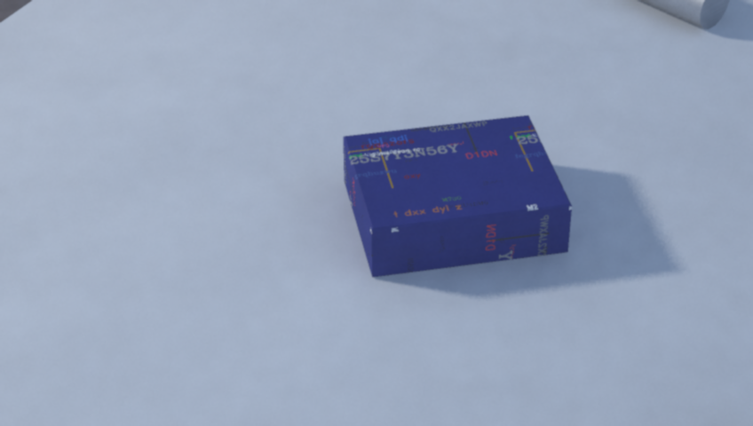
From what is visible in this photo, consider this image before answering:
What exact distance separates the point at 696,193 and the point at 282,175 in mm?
190

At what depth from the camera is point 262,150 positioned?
0.738 m

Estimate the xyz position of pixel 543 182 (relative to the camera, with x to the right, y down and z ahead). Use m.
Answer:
(0.072, -0.013, 0.671)

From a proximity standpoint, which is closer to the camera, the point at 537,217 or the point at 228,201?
the point at 537,217

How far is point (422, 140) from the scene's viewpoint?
0.697 m

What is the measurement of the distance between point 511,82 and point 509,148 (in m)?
0.100

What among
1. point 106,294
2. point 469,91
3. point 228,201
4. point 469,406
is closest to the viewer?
point 469,406

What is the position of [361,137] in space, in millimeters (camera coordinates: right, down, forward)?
(-7, -34, 700)

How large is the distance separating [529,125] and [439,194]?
0.067m

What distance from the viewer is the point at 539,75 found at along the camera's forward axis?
0.788m

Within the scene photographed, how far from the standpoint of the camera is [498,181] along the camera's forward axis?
672 mm

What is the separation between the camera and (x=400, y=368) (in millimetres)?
619

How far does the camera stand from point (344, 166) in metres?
0.710

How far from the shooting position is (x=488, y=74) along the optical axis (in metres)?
0.789

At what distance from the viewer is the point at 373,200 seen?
662mm

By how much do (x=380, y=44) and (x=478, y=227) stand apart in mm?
187
